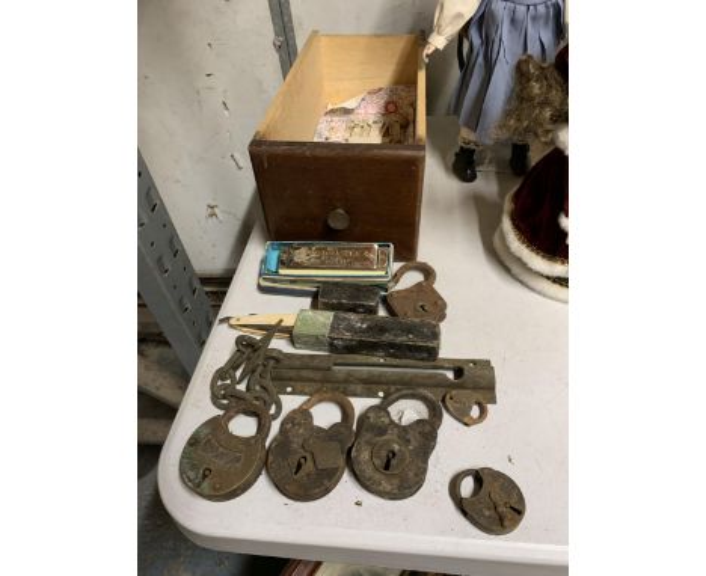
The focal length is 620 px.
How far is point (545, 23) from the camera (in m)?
0.616
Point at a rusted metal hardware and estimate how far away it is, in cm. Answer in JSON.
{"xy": [347, 377], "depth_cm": 51.8}
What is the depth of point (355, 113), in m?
0.759
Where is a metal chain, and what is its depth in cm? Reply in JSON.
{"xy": [249, 374], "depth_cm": 52.6}
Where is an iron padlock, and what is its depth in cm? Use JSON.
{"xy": [311, 450], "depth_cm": 47.0}
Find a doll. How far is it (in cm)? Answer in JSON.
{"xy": [542, 184], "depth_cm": 56.8}
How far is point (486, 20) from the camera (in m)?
0.630
